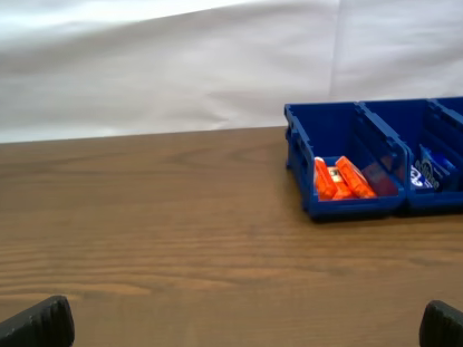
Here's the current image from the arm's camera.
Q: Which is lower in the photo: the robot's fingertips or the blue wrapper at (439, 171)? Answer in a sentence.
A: In the photo, the robot's fingertips appear lower than the blue wrapper at (439, 171).
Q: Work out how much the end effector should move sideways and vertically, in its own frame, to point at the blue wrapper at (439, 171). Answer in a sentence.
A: Move the gripper 8.2 in to the right and 3.6 in down.
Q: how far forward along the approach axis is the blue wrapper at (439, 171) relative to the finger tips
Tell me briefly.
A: 12.6 in along the approach axis.
